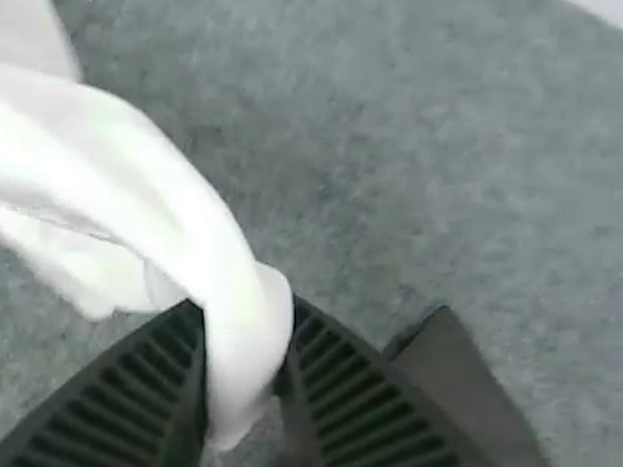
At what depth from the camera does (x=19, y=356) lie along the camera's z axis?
32.3cm

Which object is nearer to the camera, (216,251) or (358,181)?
(216,251)

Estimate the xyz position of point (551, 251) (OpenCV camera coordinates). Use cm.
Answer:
(15.9, 1.2, 46.6)

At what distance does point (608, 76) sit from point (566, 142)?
0.08m

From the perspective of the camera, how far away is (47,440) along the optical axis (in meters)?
0.09

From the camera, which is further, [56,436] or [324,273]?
[324,273]

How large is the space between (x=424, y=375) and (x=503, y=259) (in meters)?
0.10

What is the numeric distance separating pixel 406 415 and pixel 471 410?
32.0 cm

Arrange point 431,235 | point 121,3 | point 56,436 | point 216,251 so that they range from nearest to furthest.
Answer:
1. point 56,436
2. point 216,251
3. point 121,3
4. point 431,235

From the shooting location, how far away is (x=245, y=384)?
11.9 cm

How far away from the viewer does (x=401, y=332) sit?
0.41m

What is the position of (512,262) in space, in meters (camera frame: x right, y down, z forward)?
(0.129, 0.019, 0.451)

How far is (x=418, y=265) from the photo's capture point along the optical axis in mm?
421

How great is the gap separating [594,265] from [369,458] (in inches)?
16.88

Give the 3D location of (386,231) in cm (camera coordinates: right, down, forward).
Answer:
(4.5, -0.1, 41.7)

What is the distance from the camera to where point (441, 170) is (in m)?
0.44

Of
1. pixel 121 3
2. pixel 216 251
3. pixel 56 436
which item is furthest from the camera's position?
pixel 121 3

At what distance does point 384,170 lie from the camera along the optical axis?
424mm

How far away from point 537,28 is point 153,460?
0.48 m

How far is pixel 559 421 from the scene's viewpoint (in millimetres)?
442

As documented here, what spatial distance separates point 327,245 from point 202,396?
0.29 metres

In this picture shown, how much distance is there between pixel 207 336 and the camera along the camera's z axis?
11.8 cm

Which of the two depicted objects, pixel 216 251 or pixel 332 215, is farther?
pixel 332 215
